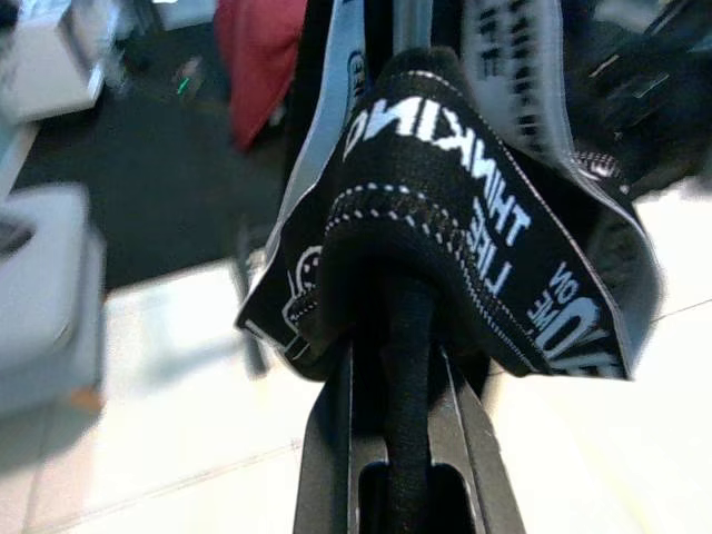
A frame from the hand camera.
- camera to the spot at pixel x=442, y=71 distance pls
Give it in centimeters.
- approx. 8.7 cm
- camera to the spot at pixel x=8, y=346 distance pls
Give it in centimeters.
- approx. 77.0 cm
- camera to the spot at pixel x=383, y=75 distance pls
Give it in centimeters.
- approx. 9.1 cm
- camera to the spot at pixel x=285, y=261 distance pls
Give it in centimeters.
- approx. 12.8 cm
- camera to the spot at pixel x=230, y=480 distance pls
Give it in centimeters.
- approx. 86.8 cm
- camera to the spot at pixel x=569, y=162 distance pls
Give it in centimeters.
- approx. 12.6 cm
